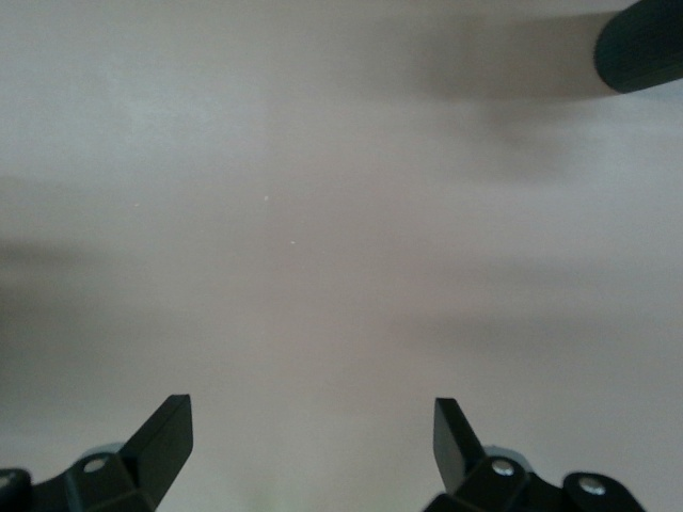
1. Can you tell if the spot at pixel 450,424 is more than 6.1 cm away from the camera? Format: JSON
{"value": true}
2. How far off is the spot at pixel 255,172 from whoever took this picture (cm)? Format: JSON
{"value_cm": 53.5}
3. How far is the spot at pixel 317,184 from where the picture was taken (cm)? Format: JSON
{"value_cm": 53.7}
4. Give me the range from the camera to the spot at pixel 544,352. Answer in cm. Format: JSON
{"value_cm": 58.1}
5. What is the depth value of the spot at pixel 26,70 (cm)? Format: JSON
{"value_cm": 51.2}
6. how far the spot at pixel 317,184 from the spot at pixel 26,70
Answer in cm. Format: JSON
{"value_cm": 38.9}
